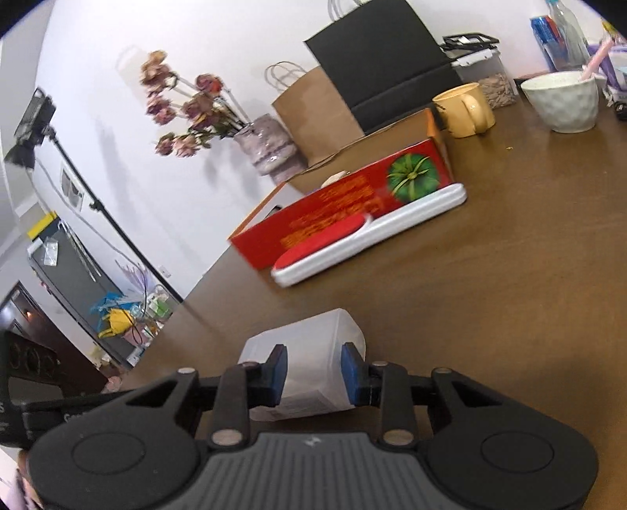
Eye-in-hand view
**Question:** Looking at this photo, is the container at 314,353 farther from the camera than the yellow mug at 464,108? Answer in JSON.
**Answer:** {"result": false}

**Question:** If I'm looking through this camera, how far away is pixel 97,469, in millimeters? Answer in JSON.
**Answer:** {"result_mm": 36}

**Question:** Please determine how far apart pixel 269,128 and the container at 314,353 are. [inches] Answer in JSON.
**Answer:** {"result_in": 28.3}

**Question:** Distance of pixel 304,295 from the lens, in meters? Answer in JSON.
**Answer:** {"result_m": 0.311}

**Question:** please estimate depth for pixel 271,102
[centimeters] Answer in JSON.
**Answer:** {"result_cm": 71.7}

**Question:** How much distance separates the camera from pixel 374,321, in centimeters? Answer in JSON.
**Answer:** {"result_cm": 21.7}

